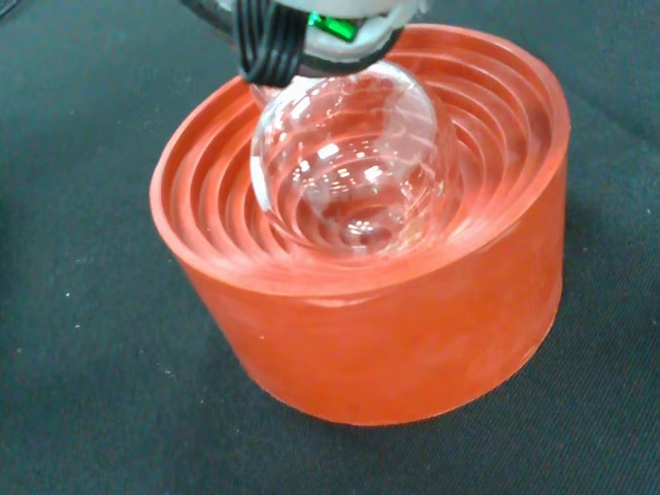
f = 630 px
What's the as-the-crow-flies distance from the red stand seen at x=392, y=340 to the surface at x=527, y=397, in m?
0.042 meters
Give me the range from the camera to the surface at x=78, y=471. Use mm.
157 millimeters
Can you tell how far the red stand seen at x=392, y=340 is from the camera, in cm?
12.2 centimeters
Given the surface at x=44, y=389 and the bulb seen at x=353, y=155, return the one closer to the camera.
the bulb seen at x=353, y=155
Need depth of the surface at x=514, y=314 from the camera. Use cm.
13.3 centimeters
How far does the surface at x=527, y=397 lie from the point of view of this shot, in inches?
5.7 inches
